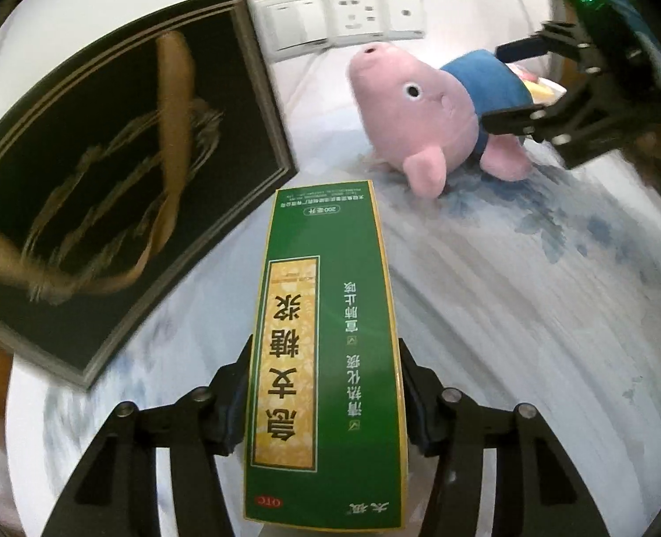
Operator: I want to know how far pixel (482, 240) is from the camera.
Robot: 16.4 cm
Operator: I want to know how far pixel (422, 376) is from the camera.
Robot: 8.7 cm
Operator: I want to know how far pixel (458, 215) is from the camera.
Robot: 17.9 cm
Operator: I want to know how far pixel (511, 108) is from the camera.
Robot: 11.6 cm
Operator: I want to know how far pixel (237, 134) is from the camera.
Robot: 14.4 cm
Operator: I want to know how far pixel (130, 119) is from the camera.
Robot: 8.9 cm
